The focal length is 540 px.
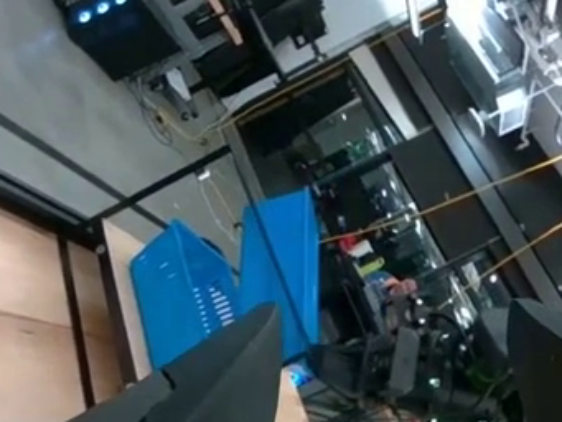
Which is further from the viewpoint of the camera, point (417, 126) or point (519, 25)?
point (417, 126)

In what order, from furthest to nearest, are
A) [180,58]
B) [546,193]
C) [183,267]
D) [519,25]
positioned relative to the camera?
1. [546,193]
2. [519,25]
3. [180,58]
4. [183,267]

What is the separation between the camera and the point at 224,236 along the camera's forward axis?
4.54m

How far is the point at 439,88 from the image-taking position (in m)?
4.81

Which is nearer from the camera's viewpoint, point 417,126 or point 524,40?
point 524,40

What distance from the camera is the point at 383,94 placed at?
15.896ft

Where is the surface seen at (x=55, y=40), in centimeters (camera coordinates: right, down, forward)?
(-125.8, -95.9, 321.2)

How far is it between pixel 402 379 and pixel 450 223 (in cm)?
424.0

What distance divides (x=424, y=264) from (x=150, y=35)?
2.67m

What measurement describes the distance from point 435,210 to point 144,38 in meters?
2.62

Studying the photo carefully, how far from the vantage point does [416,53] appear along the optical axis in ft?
16.17

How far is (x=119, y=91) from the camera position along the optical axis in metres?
3.83

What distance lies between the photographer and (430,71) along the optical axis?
4.86 metres

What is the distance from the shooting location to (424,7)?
15.661ft

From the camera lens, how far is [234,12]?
11.867ft

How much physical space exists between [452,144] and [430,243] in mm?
931

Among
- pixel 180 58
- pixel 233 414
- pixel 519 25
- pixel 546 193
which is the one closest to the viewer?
pixel 233 414

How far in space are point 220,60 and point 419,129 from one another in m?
1.81

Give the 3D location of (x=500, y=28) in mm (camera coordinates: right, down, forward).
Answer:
(1899, -1581, 4480)

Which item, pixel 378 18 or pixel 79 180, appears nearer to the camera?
pixel 79 180

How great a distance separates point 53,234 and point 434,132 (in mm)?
4524

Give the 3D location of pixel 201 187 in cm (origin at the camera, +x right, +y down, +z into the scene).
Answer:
(-64.2, -19.5, 457.5)

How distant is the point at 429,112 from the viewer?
4.75m
